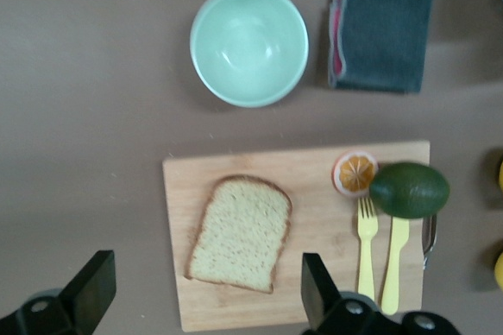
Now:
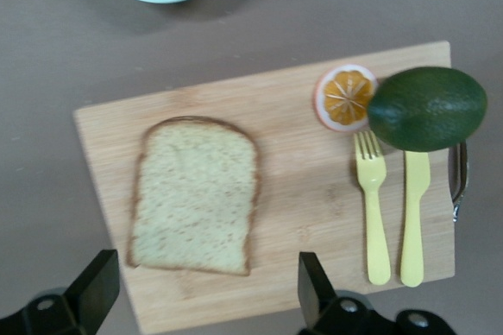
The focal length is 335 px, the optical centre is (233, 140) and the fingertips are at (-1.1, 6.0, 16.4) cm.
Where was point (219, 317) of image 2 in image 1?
[243, 323]
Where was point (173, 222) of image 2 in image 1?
[224, 249]
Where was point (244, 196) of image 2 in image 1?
[276, 235]
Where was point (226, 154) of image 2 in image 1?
[269, 205]
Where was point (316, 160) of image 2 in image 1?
[329, 214]
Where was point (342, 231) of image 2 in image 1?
[342, 267]
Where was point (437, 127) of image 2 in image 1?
[415, 205]
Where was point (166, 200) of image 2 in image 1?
[221, 233]
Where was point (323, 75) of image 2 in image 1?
[341, 156]
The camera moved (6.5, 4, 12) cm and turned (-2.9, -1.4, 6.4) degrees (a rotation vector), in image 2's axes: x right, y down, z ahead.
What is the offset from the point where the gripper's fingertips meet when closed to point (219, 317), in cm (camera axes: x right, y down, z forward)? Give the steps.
In image 1: (243, 323)
Lens distortion: small
Corrected for the turn = (243, 323) rotated by (2.9, 1.4, -6.4) degrees = (270, 299)
Disparity in x = 270 − 219 = 51 px
Pixels from centre = 270 − 233 = 37 px
Depth = (focal length × move right − pixels from centre × move ahead) / disparity = (335 × 6.5 − 37 × 12) / 51 = (2177.5 − 444) / 51 = 1733.5 / 51 = 34.0 cm
Right of the camera ≈ -1.4 cm
Down from the camera ≈ 18.1 cm
From the fingertips = (right, down, depth) − fingertips = (-1.4, 18.1, 34.0) − (-1.1, 6.0, 16.4) = (-0.3, 12.1, 17.6) cm
If I closed now, would that point be between the fingertips? no
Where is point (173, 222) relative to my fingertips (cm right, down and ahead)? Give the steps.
In image 1: (224, 249)
Lens distortion: small
Corrected for the turn = (224, 249) rotated by (2.9, 1.4, -6.4) degrees = (243, 230)
Disparity in x = 243 − 173 = 70 px
Pixels from centre = 243 − 233 = 10 px
Depth = (focal length × move right − pixels from centre × move ahead) / disparity = (335 × 6.5 − 10 × 12) / 70 = (2177.5 − 120) / 70 = 2057.5 / 70 = 29.4 cm
Right of the camera = (x − centre x) × depth / focal length = (173 − 233) × 29.4 / 335 = -5.3 cm
Down from the camera = (y − centre y) × depth / focal length = (222 − 140) × 29.4 / 335 = 7.2 cm
From the fingertips = (right, down, depth) − fingertips = (-5.3, 7.2, 29.4) − (-1.1, 6.0, 16.4) = (-4.2, 1.2, 13.0) cm
If I closed now, would that point be between the fingertips? no
